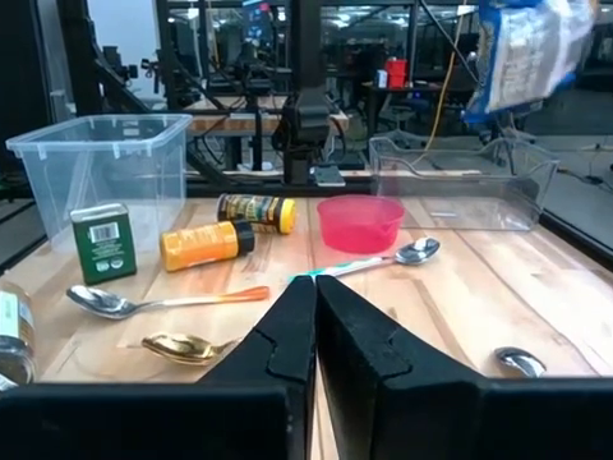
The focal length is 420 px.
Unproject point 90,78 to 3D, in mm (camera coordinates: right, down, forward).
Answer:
(-362, -253, 666)

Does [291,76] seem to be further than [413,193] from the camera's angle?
Yes

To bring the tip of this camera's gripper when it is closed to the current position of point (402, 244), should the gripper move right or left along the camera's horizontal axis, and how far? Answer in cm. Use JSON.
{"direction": "right", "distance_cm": 12.7}

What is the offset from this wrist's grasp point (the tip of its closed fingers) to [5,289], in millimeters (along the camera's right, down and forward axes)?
(-267, 34, 234)

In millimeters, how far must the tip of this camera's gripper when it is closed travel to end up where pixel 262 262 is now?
414

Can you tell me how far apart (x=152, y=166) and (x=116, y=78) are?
0.979 ft

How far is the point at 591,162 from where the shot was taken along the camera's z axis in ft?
15.162

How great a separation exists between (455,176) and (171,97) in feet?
5.939

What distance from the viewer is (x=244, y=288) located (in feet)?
1.511

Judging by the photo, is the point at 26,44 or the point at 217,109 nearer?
the point at 217,109

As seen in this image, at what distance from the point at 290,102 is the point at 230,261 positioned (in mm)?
326

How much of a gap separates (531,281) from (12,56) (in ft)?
12.511

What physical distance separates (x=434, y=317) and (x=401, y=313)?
0.032 meters

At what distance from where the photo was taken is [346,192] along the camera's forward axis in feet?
2.509

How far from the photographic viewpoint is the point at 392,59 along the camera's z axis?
14.639ft

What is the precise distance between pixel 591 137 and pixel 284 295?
19.782 feet

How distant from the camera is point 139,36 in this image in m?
3.099

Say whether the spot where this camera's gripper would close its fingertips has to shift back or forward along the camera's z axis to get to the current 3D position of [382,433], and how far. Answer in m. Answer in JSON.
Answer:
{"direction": "back", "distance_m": 0.051}

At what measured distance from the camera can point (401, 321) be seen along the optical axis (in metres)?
0.410

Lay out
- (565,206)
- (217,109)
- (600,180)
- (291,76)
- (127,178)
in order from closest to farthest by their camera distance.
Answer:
(127,178)
(291,76)
(217,109)
(565,206)
(600,180)

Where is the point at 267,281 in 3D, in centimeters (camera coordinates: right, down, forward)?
(-4.5, 5.9, 47.4)

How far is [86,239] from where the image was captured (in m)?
0.437

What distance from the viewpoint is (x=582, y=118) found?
4951mm

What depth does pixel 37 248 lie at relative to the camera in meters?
0.543

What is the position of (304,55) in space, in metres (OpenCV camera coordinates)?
(-0.004, -0.282, 0.666)

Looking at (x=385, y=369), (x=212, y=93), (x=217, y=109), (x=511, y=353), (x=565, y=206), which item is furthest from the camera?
(x=565, y=206)

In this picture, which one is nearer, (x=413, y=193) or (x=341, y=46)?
(x=413, y=193)
